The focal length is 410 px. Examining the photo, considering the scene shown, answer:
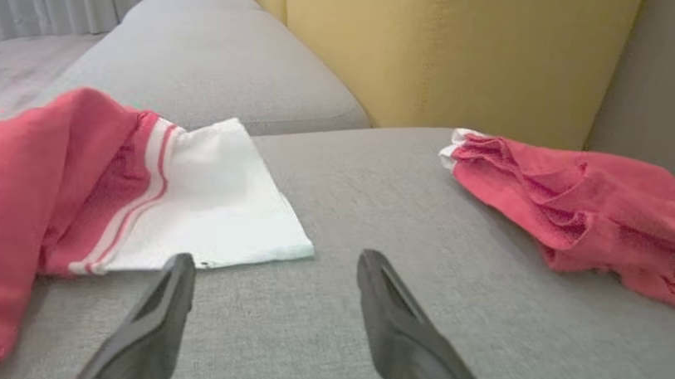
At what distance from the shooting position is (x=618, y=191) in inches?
9.45

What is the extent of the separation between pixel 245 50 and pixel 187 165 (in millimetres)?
632

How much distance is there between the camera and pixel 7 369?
156 mm

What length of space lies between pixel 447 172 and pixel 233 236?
0.663 ft

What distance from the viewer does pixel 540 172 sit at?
26.3 centimetres

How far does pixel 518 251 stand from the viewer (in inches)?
10.73

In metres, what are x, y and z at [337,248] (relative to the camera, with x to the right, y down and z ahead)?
(0.000, 0.037, 0.256)

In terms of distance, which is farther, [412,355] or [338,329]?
[338,329]

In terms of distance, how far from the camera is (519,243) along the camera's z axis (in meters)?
0.281

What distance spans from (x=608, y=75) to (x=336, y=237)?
1.834 ft

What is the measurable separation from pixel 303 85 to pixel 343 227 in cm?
44.6

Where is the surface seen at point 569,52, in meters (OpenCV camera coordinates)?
(0.296, -0.175, 0.597)

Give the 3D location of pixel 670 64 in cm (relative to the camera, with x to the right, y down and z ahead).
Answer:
(41.2, -15.4, 58.2)

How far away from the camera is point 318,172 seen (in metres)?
0.348

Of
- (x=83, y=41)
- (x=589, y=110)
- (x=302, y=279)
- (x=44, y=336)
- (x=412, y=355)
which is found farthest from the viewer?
(x=83, y=41)

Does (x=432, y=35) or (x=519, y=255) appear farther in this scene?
(x=432, y=35)

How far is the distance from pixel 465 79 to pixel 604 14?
0.182 metres

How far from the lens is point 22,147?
0.191 meters

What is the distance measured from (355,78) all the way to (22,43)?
3.305m

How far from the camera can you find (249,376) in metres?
0.173

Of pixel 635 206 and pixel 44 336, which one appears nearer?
pixel 44 336

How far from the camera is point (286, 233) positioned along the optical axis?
0.257 meters

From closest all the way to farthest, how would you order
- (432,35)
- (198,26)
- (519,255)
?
(519,255) < (432,35) < (198,26)
